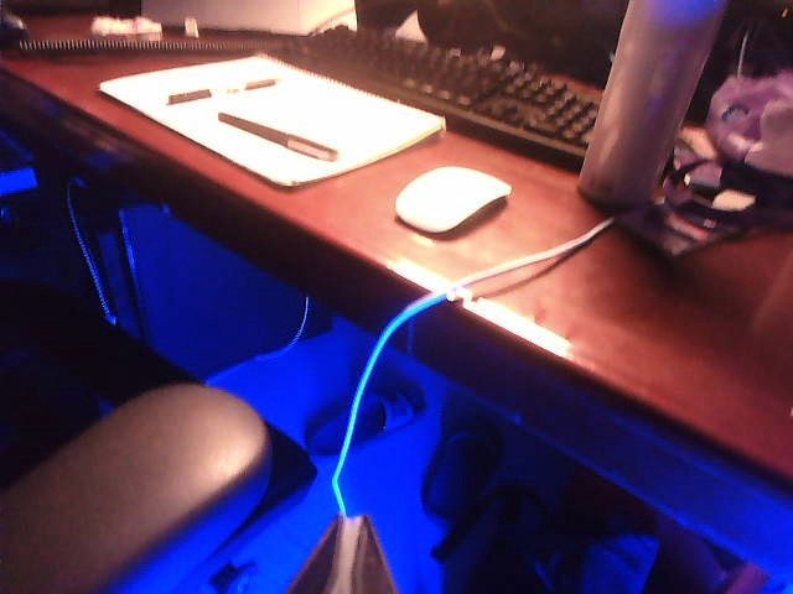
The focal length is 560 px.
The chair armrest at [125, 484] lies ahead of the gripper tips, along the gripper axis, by 5.1 inches.
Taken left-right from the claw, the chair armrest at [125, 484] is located 5.0 inches to the left.
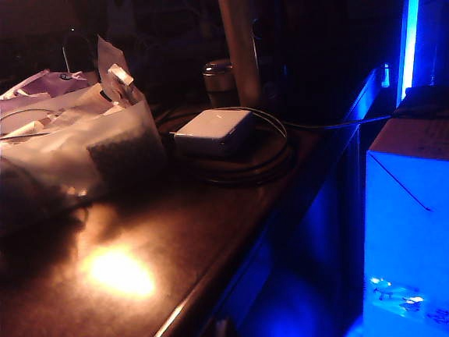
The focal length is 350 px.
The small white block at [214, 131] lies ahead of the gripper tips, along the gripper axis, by 13.2 inches.
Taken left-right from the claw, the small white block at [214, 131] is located 1.8 inches to the left.
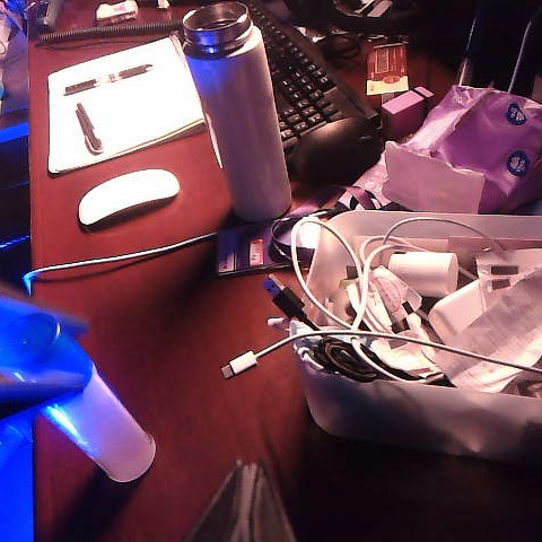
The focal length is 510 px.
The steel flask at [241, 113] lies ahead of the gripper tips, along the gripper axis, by 15.2 inches.
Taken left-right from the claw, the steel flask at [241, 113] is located 1.9 inches to the left.
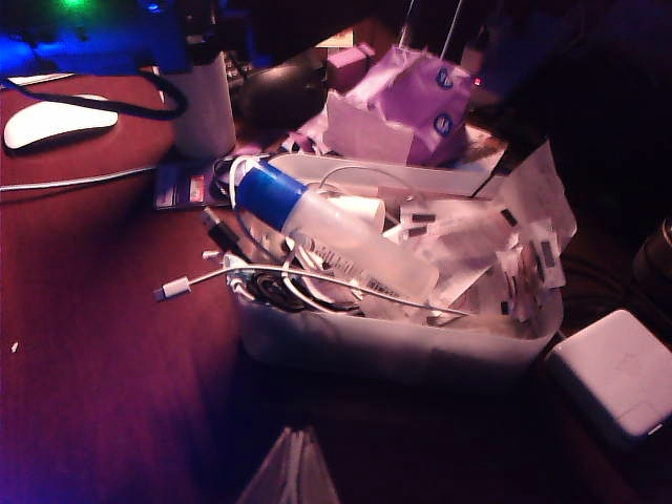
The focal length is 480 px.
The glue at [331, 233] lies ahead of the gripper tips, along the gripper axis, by 8.7 inches.
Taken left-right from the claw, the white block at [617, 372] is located 8.0 inches to the right.
